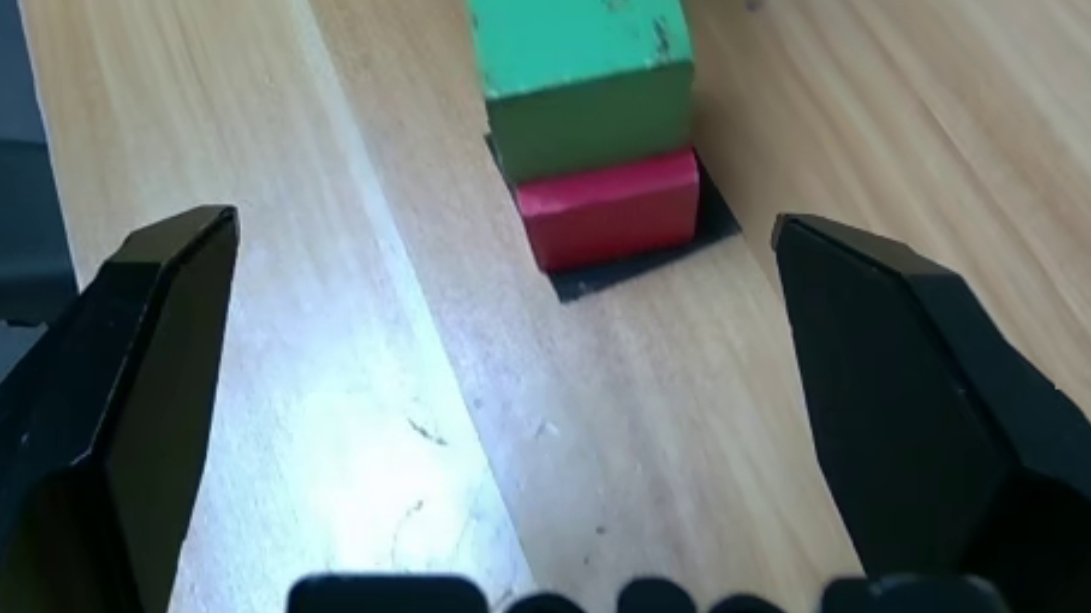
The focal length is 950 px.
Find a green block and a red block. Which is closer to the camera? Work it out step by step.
Green block: pixel (587, 63), depth ≈ 17.8 cm
Red block: pixel (601, 215), depth ≈ 21.6 cm
Compare the depths: 17.8 < 21.6
Answer: green block
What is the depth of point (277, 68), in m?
0.29
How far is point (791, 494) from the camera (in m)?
0.21
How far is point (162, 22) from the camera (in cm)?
30.5
